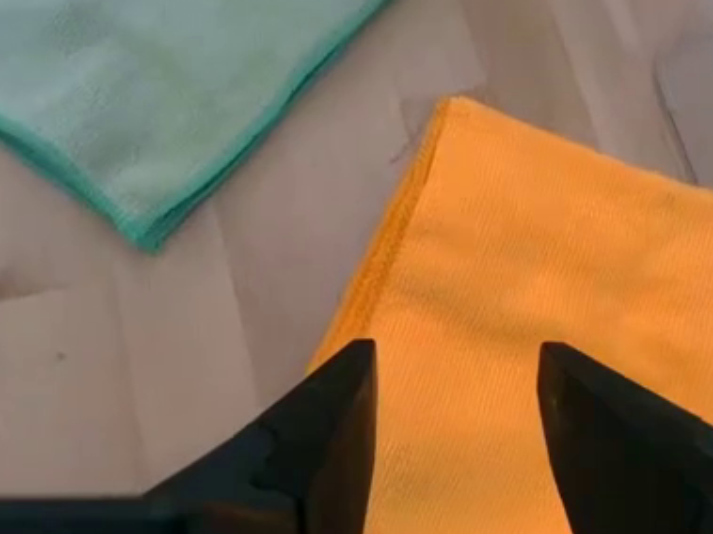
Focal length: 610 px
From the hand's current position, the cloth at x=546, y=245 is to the right.
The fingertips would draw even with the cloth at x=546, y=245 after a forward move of 139 millimeters.
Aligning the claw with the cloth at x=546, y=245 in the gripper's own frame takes 43 millimeters to the right and 26 millimeters down.
